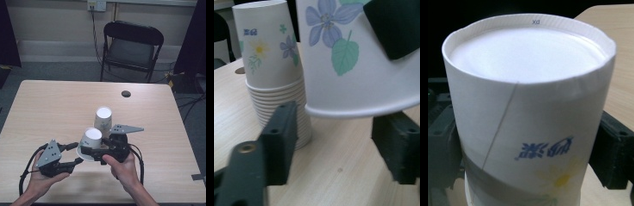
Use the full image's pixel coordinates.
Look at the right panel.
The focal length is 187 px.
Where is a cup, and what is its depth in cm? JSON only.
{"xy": [528, 106], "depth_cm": 4.7}
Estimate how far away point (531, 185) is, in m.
0.063
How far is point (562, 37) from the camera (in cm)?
7.5
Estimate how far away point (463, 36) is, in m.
0.073
